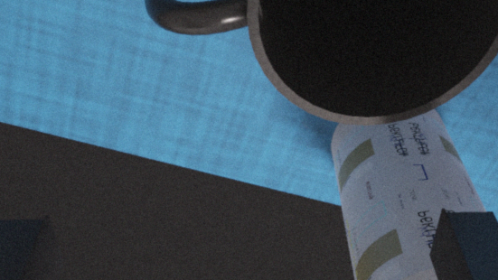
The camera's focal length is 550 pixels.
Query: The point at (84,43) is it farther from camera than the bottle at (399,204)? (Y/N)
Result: Y
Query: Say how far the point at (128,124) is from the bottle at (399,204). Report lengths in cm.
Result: 14.8 cm
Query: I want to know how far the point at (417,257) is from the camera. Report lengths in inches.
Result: 7.7 in
